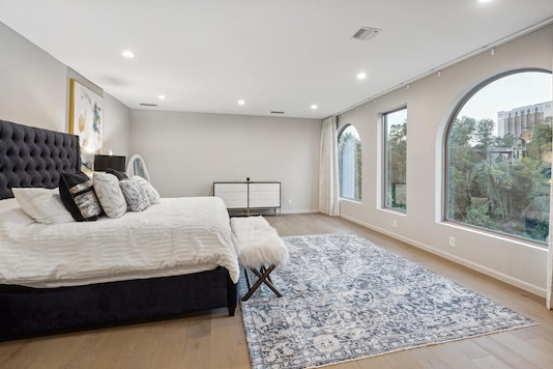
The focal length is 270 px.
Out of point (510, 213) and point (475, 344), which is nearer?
point (475, 344)

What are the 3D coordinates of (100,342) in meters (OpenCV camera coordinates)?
(-1.16, 1.05, 1.77)

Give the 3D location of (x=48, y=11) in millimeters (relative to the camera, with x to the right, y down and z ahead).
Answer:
(-1868, -1407, 2239)

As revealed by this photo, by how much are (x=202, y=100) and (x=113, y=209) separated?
3.29 metres

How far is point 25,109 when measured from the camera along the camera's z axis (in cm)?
267

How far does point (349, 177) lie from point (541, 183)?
3.71m

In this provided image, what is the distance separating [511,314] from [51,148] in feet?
14.7

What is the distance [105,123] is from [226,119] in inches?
101

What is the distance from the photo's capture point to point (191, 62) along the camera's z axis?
130 inches

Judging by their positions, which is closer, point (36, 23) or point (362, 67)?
point (36, 23)

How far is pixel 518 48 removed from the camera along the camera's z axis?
268 centimetres

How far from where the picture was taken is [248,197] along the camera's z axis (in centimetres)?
633

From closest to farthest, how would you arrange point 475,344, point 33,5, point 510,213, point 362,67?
1. point 475,344
2. point 33,5
3. point 510,213
4. point 362,67

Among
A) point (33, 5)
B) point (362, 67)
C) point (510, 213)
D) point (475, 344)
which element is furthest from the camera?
point (362, 67)

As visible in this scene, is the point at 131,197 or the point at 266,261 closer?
the point at 266,261

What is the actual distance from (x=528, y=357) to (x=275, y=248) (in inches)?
68.6

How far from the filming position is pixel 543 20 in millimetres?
2386

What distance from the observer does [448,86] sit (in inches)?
135

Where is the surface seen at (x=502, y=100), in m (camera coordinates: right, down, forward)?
(2.47, -0.92, 3.01)

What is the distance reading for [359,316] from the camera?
2.07m

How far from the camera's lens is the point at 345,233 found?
467 cm

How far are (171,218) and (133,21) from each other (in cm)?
174

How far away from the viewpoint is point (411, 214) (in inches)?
161
